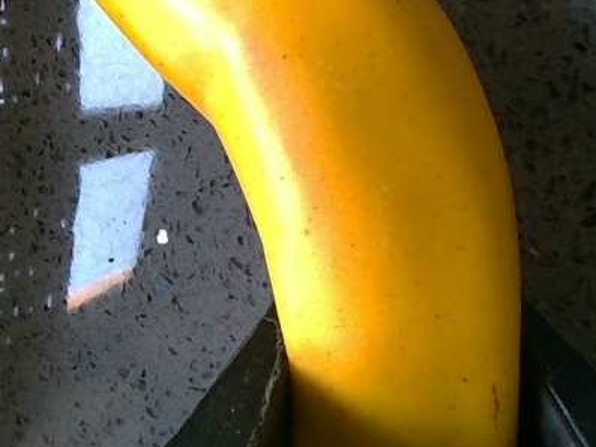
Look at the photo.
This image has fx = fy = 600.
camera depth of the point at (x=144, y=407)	14.4 centimeters
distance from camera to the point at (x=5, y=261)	15.1 centimeters
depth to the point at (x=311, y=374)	7.7 centimeters
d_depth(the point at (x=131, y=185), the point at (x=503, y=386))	5.9 centimeters
